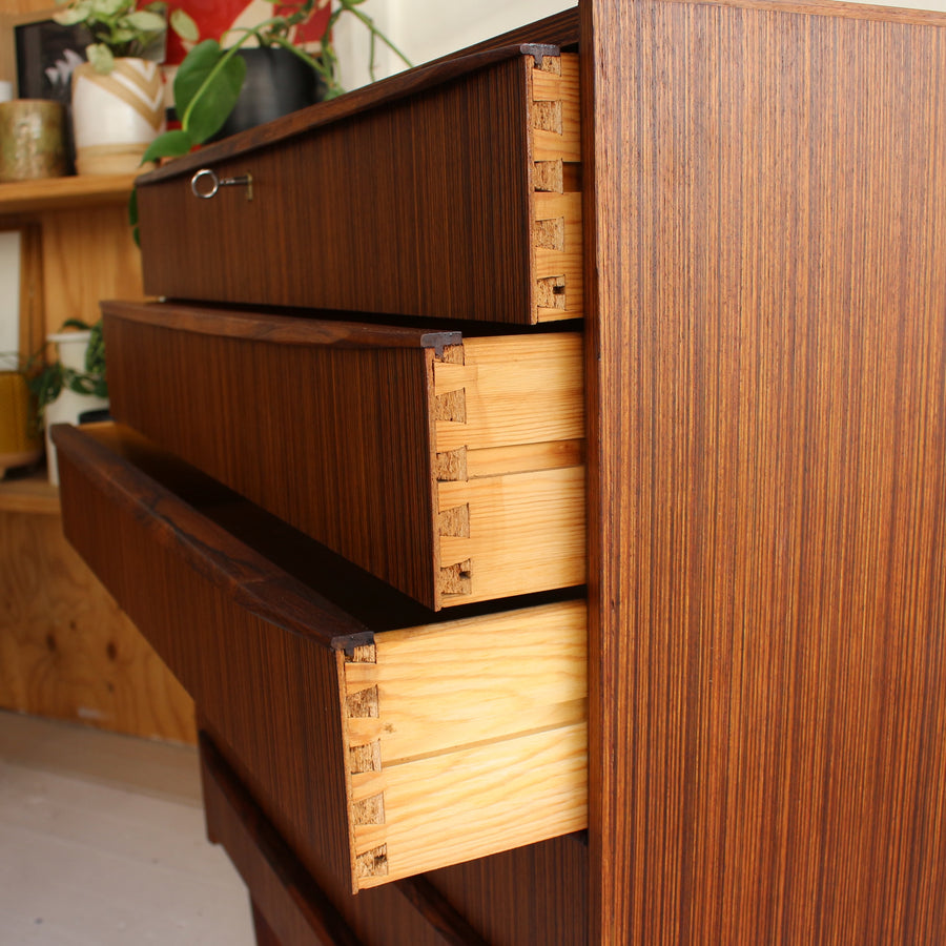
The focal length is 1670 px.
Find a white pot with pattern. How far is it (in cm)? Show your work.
Location: (116, 115)
Endpoints: (96, 173), (136, 59)
Size in pixels = sqrt((136 - 96)^2 + (173 - 59)^2) = 121 px
Real size: about 19.6 cm
Distance = focal length * real size / size in pixels = 1670 * 19.6 / 121 = 270.5 cm
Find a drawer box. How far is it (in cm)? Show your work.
Location: (335, 673)
Endpoints: (62, 484), (579, 828)
Size in pixels = sqrt((579 - 62)^2 + (828 - 484)^2) = 621 px
Real size: about 48.6 cm
Distance = focal length * real size / size in pixels = 1670 * 48.6 / 621 = 130.7 cm
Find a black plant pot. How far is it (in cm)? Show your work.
Location: (272, 88)
Endpoints: (212, 139), (307, 64)
Size in pixels = sqrt((307 - 212)^2 + (139 - 64)^2) = 121 px
Real size: about 15.6 cm
Distance = focal length * real size / size in pixels = 1670 * 15.6 / 121 = 215.3 cm
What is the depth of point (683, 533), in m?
1.29
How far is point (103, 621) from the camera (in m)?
3.19
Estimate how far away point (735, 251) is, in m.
1.28
